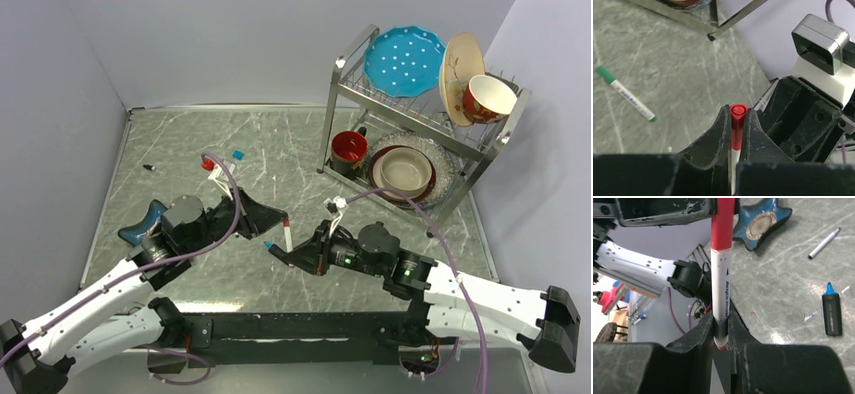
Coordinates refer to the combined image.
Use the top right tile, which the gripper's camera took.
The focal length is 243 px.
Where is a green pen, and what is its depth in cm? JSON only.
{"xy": [626, 93], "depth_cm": 39.3}
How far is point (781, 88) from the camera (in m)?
0.216
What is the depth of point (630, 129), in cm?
38.5
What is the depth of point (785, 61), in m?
0.796
